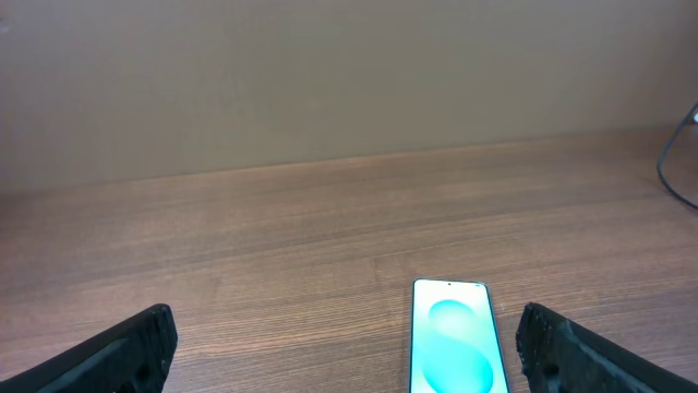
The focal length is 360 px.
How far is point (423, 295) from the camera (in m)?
0.329
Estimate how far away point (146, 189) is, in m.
0.572
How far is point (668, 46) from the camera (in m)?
0.626
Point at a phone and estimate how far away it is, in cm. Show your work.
Location: (456, 364)
Endpoints: (411, 336), (496, 336)
Size in the image = 496 - 411 = 85 px
Actual size: about 6.8 cm
Distance from the camera = focal length * actual size / size in the image = 360 * 6.8 / 85 = 28.8 cm
